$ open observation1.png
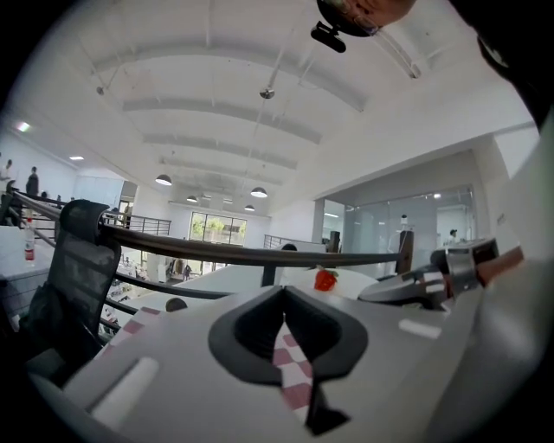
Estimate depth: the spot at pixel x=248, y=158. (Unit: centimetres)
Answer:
approximately 367 centimeters
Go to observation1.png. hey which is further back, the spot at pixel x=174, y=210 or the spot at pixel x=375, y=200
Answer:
the spot at pixel x=174, y=210
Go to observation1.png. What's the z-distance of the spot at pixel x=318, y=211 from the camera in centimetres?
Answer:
approximately 366 centimeters
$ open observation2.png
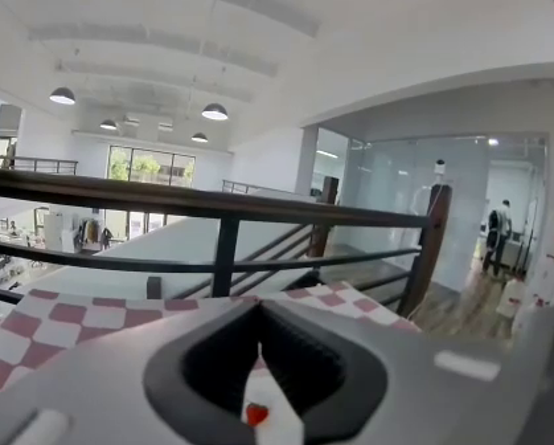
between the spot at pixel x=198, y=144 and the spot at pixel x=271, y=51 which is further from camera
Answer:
the spot at pixel x=198, y=144
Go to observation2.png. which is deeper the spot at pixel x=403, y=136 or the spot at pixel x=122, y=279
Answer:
the spot at pixel x=403, y=136
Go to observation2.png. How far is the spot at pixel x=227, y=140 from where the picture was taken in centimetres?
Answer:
approximately 514 centimeters
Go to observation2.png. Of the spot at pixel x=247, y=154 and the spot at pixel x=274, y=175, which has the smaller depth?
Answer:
the spot at pixel x=274, y=175
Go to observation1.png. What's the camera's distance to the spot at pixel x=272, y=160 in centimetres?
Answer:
approximately 394 centimeters
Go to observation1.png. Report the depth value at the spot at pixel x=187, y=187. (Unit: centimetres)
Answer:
approximately 488 centimeters
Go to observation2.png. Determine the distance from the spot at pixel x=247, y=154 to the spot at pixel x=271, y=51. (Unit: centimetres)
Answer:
approximately 257 centimeters
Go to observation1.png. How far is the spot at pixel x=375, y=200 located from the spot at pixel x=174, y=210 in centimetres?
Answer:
approximately 745 centimeters
